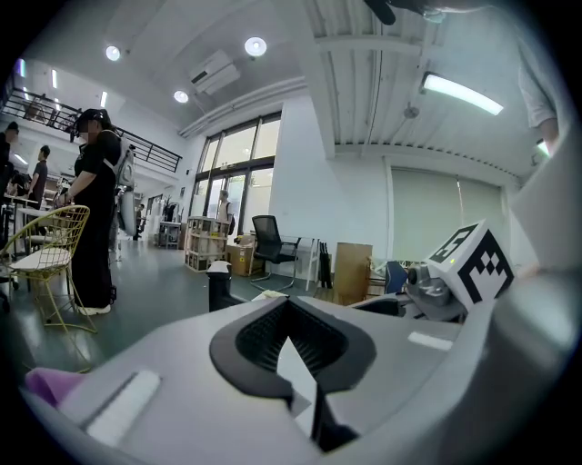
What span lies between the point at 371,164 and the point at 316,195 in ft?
4.07

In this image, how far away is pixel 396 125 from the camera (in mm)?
1499

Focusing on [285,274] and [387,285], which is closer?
[387,285]

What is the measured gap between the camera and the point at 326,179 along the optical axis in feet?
8.12

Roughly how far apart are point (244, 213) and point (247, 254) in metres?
1.59

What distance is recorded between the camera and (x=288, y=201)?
2.70 meters

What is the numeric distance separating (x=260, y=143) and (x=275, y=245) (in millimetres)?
3265

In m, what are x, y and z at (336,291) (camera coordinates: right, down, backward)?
(0.813, 1.005, -2.023)

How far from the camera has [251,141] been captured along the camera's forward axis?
3625mm

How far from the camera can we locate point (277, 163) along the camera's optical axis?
9.424 feet

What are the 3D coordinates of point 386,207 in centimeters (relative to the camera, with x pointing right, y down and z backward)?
(176.3, -37.7, -207.9)

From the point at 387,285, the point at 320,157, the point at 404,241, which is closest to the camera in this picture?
the point at 387,285

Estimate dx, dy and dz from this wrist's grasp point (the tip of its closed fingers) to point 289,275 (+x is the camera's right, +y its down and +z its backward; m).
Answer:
(0.065, 0.787, -2.271)

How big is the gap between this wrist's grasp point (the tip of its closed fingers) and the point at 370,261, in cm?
204.2

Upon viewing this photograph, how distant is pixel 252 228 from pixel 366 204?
2.54 m

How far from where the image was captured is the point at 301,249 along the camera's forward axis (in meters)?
2.40

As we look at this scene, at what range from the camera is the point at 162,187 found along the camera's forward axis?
13.599ft

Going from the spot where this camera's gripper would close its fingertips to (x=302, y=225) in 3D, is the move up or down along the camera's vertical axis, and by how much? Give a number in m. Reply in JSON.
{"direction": "up", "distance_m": 0.115}

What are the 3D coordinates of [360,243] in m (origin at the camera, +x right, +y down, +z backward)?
(1.292, 0.258, -2.181)

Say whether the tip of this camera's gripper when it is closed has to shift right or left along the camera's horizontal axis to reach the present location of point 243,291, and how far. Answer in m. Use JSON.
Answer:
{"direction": "left", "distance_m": 0.514}

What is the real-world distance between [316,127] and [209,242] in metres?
3.19

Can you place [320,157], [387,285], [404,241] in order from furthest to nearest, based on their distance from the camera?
[320,157] → [404,241] → [387,285]

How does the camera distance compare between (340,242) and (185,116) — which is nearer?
(340,242)

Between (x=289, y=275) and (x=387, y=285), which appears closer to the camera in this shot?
(x=387, y=285)

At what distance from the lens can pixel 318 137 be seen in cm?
259.1

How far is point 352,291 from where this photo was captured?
81.18 inches

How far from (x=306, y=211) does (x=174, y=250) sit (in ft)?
11.94
